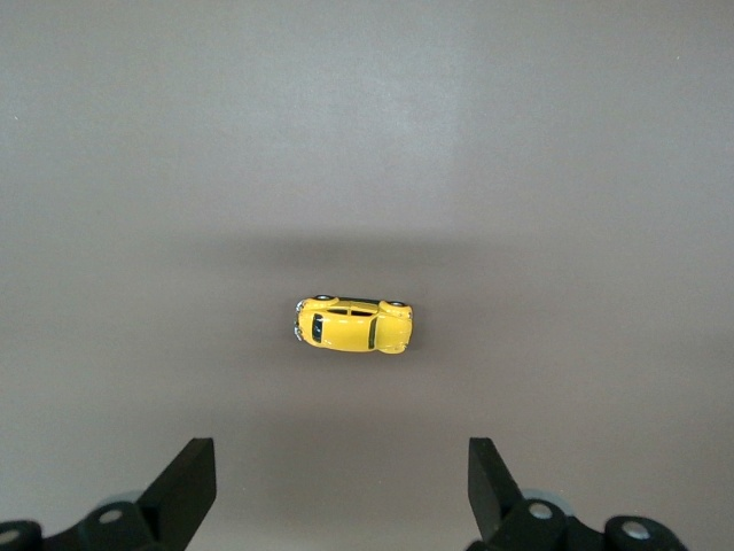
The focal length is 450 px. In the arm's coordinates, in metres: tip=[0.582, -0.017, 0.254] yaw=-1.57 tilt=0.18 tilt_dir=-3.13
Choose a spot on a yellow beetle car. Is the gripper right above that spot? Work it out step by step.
Yellow beetle car: at (342, 324)
Going straight down, the gripper lands at: (358, 272)
Error right in the picture ≈ -0.015 m
Error up in the picture ≈ -0.037 m
Picture right, in the arm's axes = (cos(yaw), sin(yaw)) = (cos(-1.57), sin(-1.57)) = (0.001, -1.000)
Picture up, in the arm's axes = (-sin(yaw), cos(yaw)) = (1.000, 0.001)
Move = error right × picture right + error up × picture up = -0.015 × (0.001, -1.000) + (-0.037) × (1.000, 0.001) = (-0.037, 0.015) m
New position = tip + move = (0.582, -0.017) + (-0.037, 0.015) = (0.545, -0.002) m
Length of the move = √((-0.037)² + 0.015²) = 0.040 m
Lined up (within 0.02 m)? 0.040 ≥ 0.02, so no
